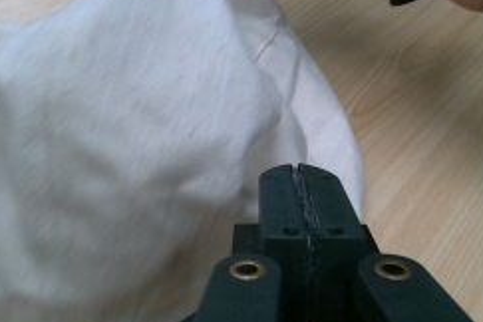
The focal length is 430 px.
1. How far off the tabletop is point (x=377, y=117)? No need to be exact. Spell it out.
zero millimetres
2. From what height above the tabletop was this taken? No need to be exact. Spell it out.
one hundred sixty-six millimetres
